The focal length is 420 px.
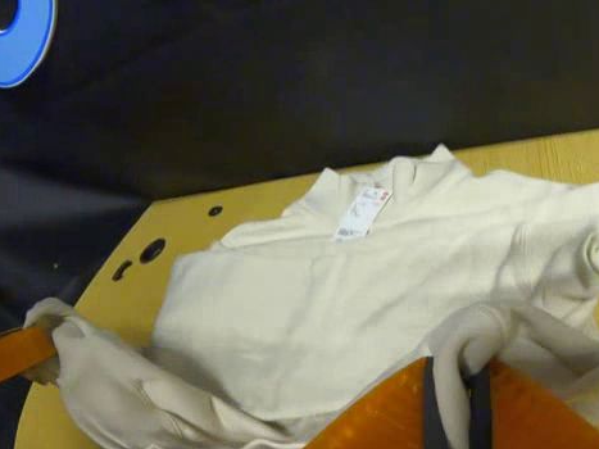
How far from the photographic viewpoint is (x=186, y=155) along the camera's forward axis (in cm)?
55.0

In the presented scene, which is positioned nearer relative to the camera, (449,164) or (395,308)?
(395,308)

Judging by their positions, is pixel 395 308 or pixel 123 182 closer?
pixel 395 308

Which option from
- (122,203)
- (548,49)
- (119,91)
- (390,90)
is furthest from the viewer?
(122,203)

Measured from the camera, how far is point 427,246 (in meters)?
0.328

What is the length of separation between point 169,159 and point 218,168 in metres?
0.076

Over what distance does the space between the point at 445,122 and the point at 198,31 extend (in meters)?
0.271

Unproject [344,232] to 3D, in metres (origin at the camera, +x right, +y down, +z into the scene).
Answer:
(0.043, 0.009, 0.402)

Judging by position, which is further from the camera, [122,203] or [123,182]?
[122,203]

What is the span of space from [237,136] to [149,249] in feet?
0.887

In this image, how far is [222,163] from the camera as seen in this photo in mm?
553

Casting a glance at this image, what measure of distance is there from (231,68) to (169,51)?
0.236 feet

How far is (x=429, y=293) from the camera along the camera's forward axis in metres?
0.289

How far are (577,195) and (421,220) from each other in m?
0.141

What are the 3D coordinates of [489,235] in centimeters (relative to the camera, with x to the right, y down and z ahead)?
(14.7, 1.2, 29.9)

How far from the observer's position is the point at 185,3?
0.317 meters

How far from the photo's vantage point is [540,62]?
0.283m

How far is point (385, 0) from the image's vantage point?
27.5cm

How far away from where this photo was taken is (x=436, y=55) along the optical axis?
1.026 feet

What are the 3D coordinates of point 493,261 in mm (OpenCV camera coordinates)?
(140, 33, 278)

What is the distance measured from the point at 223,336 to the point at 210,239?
0.717 ft

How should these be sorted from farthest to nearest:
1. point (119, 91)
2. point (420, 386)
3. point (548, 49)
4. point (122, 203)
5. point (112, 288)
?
point (122, 203) → point (112, 288) → point (119, 91) → point (548, 49) → point (420, 386)

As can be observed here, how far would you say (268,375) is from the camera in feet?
0.995
